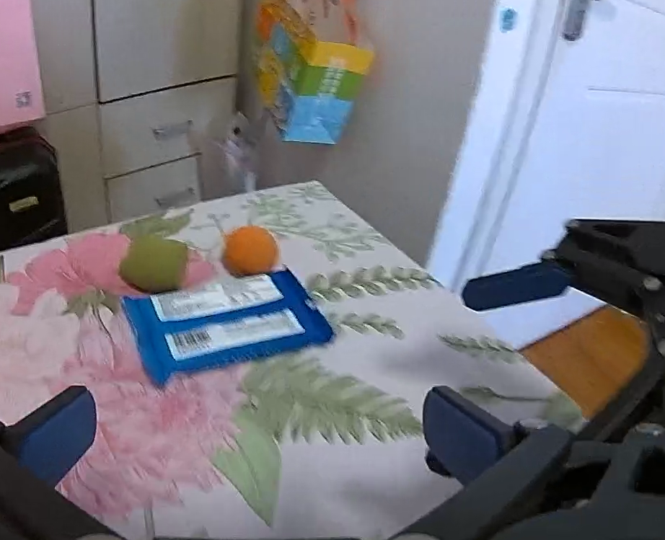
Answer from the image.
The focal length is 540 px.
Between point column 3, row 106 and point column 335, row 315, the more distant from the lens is point column 3, row 106.
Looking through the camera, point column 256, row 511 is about 27.1cm away.
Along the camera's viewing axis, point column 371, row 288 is 44.0cm out.
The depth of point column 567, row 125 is 86.0cm.
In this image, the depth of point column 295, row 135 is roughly 88.2cm.
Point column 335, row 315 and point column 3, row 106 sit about 67.2cm from each other.
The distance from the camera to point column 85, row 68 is 92.5cm.
